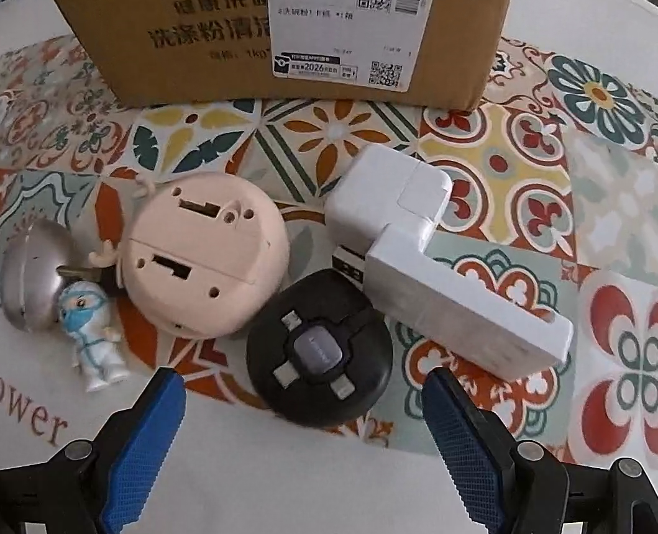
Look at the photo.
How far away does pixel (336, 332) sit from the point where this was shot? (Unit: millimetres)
133 mm
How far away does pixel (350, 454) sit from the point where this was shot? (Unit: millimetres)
140 mm
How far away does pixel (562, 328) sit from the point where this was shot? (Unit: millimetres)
107 mm
